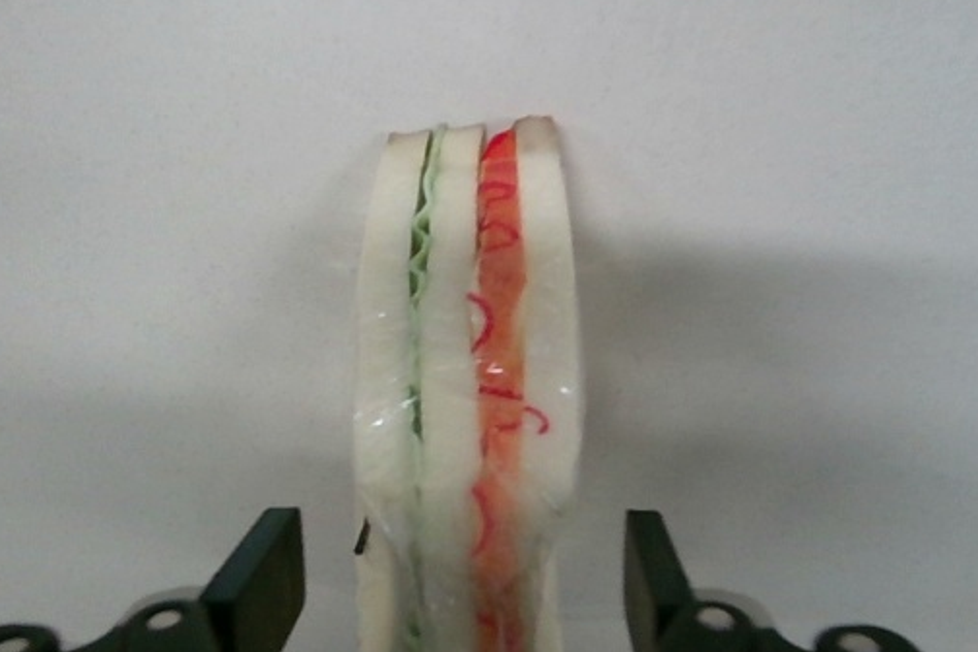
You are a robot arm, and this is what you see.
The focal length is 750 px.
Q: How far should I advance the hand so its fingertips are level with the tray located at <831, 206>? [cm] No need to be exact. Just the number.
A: 6
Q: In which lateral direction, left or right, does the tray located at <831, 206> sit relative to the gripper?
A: right
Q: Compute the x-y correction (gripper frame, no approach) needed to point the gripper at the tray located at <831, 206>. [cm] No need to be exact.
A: right by 10; up by 7
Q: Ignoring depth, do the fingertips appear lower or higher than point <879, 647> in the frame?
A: higher
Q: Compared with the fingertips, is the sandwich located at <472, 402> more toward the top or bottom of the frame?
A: top
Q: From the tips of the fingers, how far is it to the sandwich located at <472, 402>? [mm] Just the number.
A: 30
